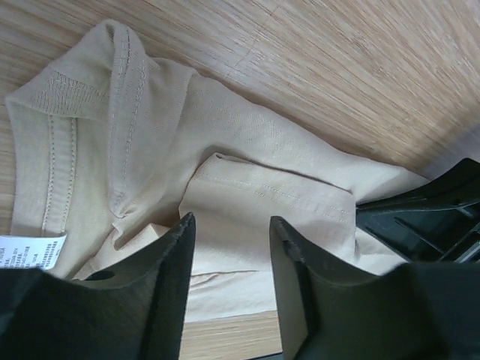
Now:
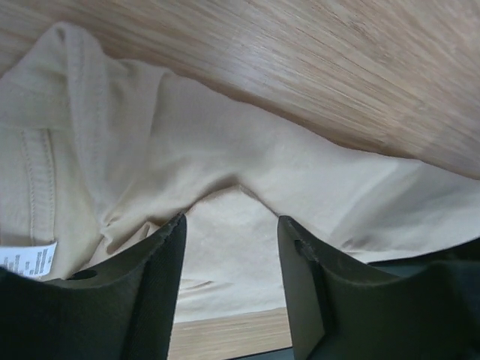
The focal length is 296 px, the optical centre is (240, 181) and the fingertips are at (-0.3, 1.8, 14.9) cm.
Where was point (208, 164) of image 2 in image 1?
[222, 161]
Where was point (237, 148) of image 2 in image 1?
[250, 147]
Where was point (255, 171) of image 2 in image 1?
[263, 169]
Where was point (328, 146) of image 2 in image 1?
[328, 149]
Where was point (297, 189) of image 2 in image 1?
[298, 189]
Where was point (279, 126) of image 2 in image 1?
[288, 128]
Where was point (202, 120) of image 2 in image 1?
[221, 119]
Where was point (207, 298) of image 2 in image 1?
[202, 299]
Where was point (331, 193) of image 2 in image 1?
[327, 194]
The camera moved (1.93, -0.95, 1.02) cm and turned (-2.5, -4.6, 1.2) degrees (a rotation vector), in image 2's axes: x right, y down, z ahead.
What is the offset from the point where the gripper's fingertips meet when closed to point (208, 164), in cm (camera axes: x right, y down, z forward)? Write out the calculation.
In image 1: (222, 161)
Lens distortion: small
With the camera's turn undone = (222, 161) rotated by (2.5, 4.6, -1.2) degrees = (245, 148)
Shift in x = 245 - 208 = 37 px
Pixels from centre = 245 - 240 = 5 px
Depth = (focal length · move right - pixels from centre · move ahead) / shift = (296 · 1.93 - 5 · 1.02) / 37 = (571.28 - 5.1) / 37 = 566.18 / 37 = 15.3 cm
Right of the camera = (x - centre x) · depth / focal length = (208 - 240) · 15.3 / 296 = -1.7 cm
Down from the camera = (y - centre y) · depth / focal length = (164 - 181) · 15.3 / 296 = -0.9 cm
From the fingertips = (right, down, depth) - fingertips = (-1.7, -0.9, 15.3) - (-0.3, 1.8, 14.9) = (-1.4, -2.7, 0.4) cm
Between the fingers? no
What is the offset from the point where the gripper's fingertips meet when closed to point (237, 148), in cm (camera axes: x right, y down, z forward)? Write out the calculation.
In image 1: (250, 147)
Lens distortion: small
With the camera's turn undone = (250, 147) rotated by (2.5, 4.6, -1.2) degrees = (273, 133)
Shift in x = 273 - 237 = 36 px
Pixels from centre = 273 - 240 = 33 px
Depth = (focal length · move right - pixels from centre · move ahead) / shift = (296 · 1.93 - 33 · 1.02) / 36 = (571.28 - 33.66) / 36 = 537.62 / 36 = 14.9 cm
Right of the camera = (x - centre x) · depth / focal length = (237 - 240) · 14.9 / 296 = -0.2 cm
Down from the camera = (y - centre y) · depth / focal length = (148 - 181) · 14.9 / 296 = -1.7 cm
From the fingertips = (right, down, depth) - fingertips = (-0.2, -1.7, 14.9) - (-0.3, 1.8, 14.9) = (0.1, -3.5, 0.0) cm
Between the fingers? no
